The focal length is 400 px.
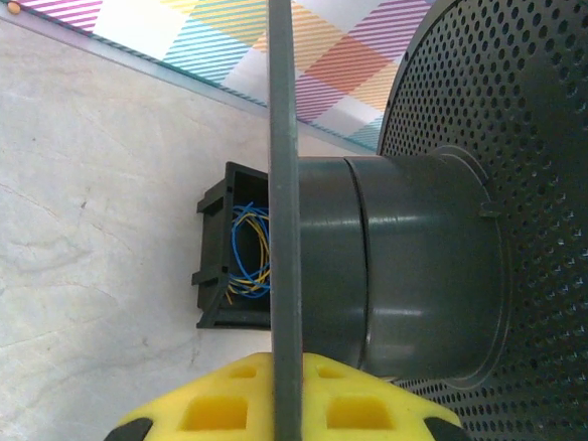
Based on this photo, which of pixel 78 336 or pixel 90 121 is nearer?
pixel 78 336

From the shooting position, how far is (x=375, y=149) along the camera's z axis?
78.0 centimetres

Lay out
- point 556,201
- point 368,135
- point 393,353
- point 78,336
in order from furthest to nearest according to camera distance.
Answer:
point 368,135 > point 78,336 > point 393,353 > point 556,201

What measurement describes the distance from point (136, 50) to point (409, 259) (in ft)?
1.689

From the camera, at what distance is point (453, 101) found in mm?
144

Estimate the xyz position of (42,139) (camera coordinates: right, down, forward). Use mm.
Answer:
(-261, -84, 401)

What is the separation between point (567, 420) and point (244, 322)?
0.379 m

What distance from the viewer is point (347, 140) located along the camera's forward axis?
2.427 feet

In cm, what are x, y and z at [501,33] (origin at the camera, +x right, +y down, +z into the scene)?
(6.1, -5.5, 11.8)

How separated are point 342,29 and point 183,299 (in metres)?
0.383

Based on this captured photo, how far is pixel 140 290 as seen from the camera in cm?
42.1

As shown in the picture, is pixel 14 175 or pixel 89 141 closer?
pixel 14 175

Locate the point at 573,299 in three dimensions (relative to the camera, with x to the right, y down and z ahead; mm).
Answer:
(63, 18, 90)

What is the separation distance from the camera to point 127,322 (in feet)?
1.325

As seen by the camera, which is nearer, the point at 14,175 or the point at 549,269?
the point at 549,269

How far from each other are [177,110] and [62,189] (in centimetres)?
18.1

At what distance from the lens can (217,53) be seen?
52.3 cm

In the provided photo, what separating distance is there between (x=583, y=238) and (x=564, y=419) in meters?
0.042

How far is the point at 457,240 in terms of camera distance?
11.7cm

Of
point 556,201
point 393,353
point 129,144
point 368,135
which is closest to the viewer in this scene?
point 556,201

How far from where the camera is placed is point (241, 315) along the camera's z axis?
441mm

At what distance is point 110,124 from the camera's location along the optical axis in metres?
0.450

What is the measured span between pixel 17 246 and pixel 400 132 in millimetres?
363
